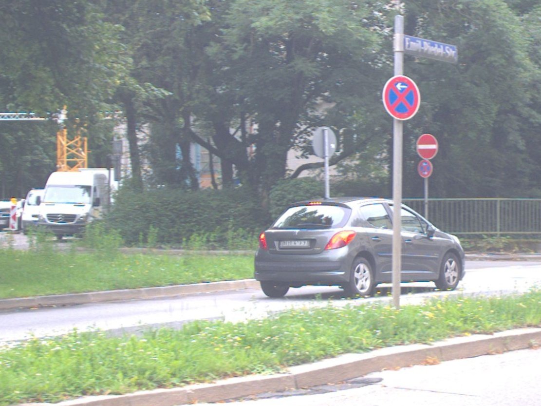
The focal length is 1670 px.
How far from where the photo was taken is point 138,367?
1161 centimetres

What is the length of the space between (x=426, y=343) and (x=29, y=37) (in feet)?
50.1

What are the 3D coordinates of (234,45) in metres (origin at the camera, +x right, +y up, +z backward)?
(-0.91, 4.02, -42.92)

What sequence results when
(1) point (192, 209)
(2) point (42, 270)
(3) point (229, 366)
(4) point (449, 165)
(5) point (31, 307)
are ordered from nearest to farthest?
(3) point (229, 366)
(5) point (31, 307)
(2) point (42, 270)
(1) point (192, 209)
(4) point (449, 165)

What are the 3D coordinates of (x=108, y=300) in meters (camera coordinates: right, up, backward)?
(-2.37, -1.42, -24.48)

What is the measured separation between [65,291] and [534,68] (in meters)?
17.6

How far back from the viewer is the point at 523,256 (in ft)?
129

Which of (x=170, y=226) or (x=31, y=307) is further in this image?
(x=170, y=226)

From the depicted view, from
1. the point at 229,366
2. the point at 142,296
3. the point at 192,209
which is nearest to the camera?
the point at 229,366

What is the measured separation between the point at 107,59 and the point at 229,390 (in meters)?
15.9

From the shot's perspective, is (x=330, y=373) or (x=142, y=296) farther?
(x=142, y=296)

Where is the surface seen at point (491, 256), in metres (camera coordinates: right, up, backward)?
(5.17, -1.24, -38.96)

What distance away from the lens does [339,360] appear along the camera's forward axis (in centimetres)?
1334

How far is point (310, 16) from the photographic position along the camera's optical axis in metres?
36.6

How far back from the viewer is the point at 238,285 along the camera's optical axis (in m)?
27.1

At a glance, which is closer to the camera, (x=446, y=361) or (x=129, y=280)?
(x=446, y=361)

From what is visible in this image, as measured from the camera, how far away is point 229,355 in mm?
12388

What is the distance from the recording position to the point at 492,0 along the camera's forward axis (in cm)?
3760

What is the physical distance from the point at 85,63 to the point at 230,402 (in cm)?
1495

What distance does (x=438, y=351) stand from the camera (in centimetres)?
1428

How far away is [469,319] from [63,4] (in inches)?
512

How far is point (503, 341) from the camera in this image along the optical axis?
49.9ft

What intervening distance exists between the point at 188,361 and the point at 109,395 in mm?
1118
